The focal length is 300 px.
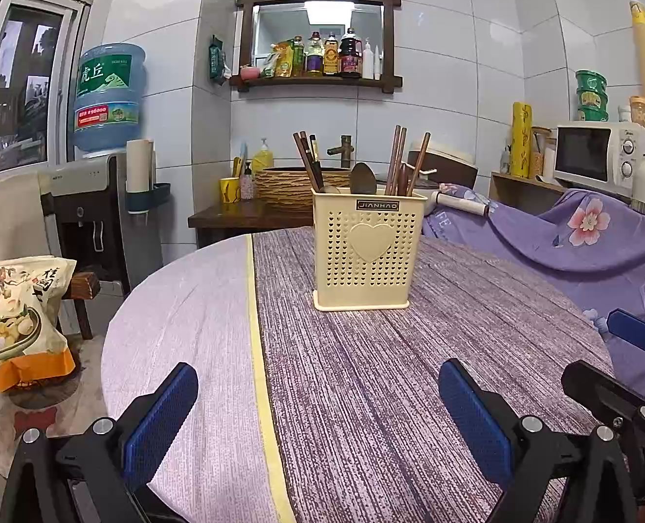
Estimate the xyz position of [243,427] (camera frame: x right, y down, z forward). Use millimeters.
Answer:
(-63, 132, 207)

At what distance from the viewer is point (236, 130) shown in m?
1.29

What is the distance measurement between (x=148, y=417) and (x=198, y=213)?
106.4cm

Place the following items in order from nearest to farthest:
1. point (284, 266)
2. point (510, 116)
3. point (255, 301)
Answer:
point (255, 301)
point (284, 266)
point (510, 116)

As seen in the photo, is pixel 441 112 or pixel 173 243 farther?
pixel 441 112

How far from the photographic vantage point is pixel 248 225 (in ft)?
3.18

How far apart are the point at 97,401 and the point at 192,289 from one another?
0.24m

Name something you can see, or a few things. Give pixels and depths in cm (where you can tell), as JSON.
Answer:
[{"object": "microwave", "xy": [598, 158]}, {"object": "cream perforated utensil holder", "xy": [368, 253], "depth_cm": 37.0}, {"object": "snack bag", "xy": [26, 314]}, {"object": "dark wooden spoon", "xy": [362, 179], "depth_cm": 39.3}, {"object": "water dispenser", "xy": [104, 182]}, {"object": "purple striped cloth", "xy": [393, 388], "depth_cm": 25.7}]

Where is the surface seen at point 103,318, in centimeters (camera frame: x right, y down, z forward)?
(-78.8, 19.6, 85.8)

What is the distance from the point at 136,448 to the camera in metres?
0.06

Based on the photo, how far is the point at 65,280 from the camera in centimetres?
40.0

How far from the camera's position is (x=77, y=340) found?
43.4cm

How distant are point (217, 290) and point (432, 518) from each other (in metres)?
0.40

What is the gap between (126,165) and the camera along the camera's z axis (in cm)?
75.3

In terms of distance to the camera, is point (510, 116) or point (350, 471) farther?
point (510, 116)

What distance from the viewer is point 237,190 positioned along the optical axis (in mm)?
1232

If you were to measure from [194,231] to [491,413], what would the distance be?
1124 millimetres

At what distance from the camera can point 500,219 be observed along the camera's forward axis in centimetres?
84.6
